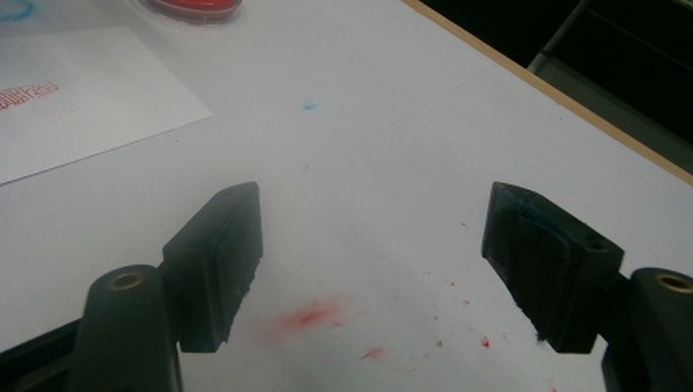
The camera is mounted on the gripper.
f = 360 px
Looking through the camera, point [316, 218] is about 188 mm away.
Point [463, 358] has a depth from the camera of 162 mm.
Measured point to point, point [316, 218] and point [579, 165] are 261 mm apart.
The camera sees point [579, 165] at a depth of 316 mm.
